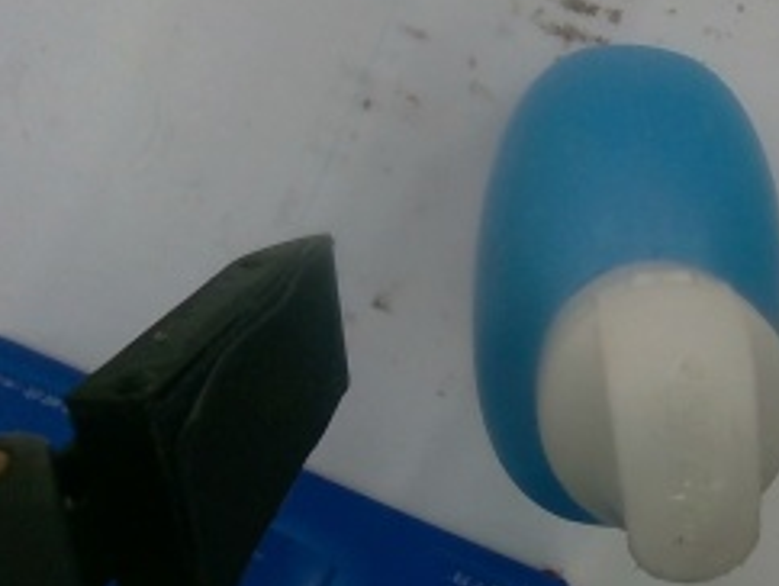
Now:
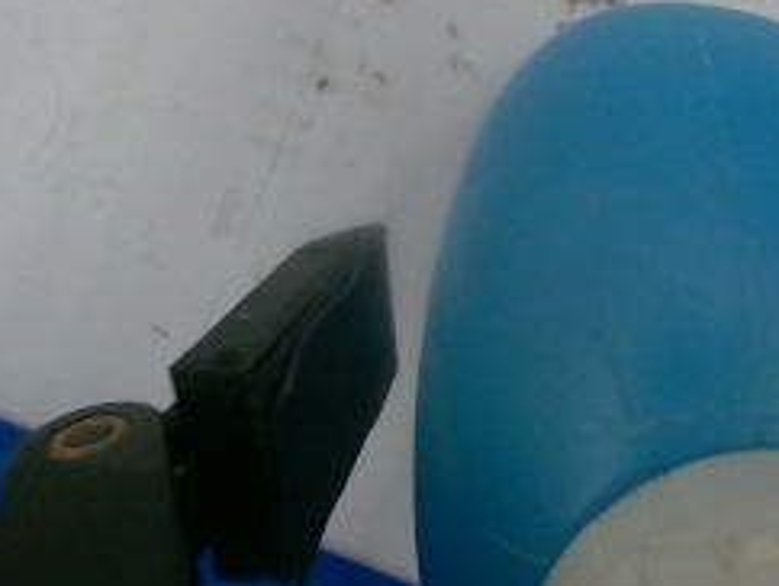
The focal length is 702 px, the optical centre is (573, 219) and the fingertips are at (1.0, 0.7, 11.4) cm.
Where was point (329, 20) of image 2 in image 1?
[373, 54]
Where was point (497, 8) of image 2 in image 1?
[507, 44]
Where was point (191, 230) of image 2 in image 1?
[258, 221]
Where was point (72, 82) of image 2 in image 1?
[168, 102]
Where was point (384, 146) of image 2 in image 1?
[415, 154]
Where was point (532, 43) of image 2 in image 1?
[535, 72]
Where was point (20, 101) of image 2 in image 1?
[126, 117]
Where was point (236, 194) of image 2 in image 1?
[295, 193]
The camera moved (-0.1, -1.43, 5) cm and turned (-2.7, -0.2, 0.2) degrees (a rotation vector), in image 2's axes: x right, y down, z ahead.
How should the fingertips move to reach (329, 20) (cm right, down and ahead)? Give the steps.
Same point in image 1: (373, 54)
Lens distortion: small
Corrected for the turn = (373, 54) rotated by (2.7, 0.2, -0.2) degrees = (373, 20)
Disparity in x = 373 - 329 = 44 px
Pixels from centre = 373 - 573 = -200 px
Depth = (focal length * move right - pixels from centre * move ahead) / disparity = (702 * (-0.1) - (-200) * 5) / 44 = (-70.2 - (-1000)) / 44 = 929.8 / 44 = 21.1 cm
Right of the camera = (x - centre x) * depth / focal length = (329 - 573) * 21.1 / 702 = -7.3 cm
Down from the camera = (y - centre y) * depth / focal length = (20 - 219) * 21.1 / 702 = -6.0 cm
From the fingertips = (right, down, depth) - fingertips = (-7.3, -6.0, 21.1) - (1.0, 0.7, 11.4) = (-8.3, -6.7, 9.7) cm
Would closing now pinch that exact spot? no
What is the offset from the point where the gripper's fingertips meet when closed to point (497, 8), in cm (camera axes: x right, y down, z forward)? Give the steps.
Same point in image 1: (507, 44)
Lens distortion: small, but there's too little parallax to triangulate reliably
Depth by eye ~ 20.7 cm
Right of the camera = (x - centre x) * depth / focal length = (497 - 573) * 20.7 / 702 = -2.2 cm
Down from the camera = (y - centre y) * depth / focal length = (8 - 219) * 20.7 / 702 = -6.2 cm
From the fingertips = (right, down, depth) - fingertips = (-2.2, -6.2, 20.7) - (1.0, 0.7, 11.4) = (-3.2, -6.9, 9.3) cm
Would closing now pinch that exact spot? no
